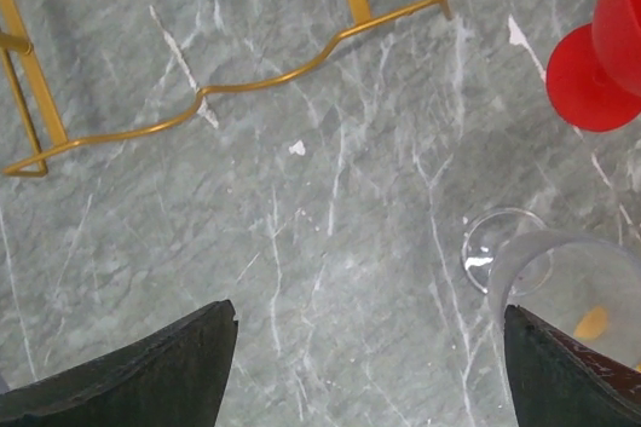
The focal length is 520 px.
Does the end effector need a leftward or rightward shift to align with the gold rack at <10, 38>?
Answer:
left
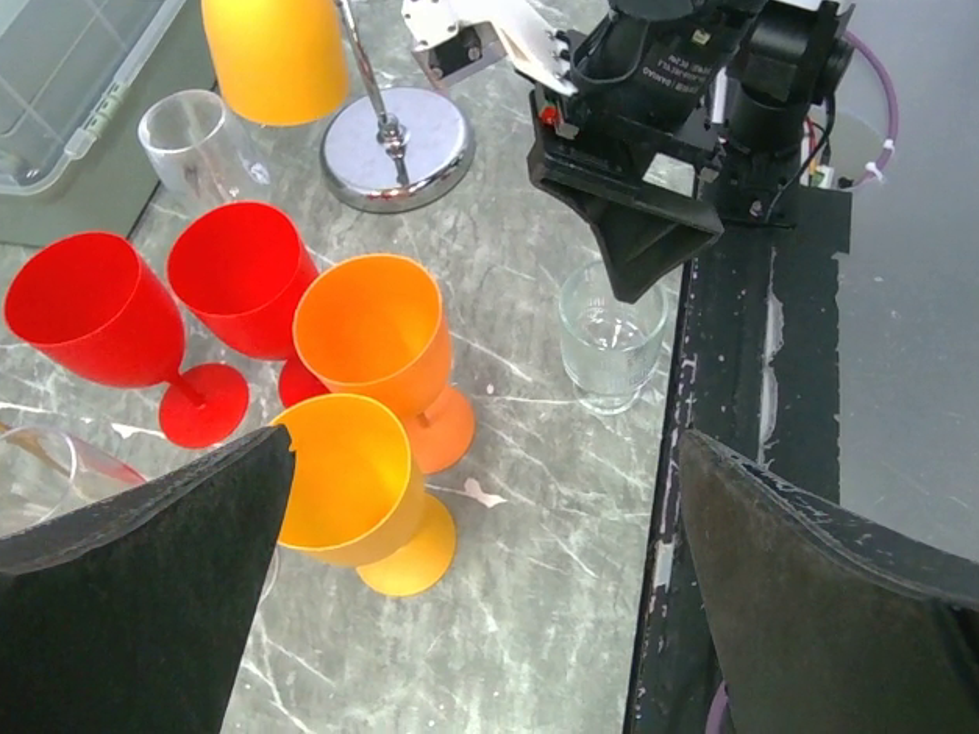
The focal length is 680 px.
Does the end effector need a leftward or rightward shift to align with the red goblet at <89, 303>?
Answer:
left
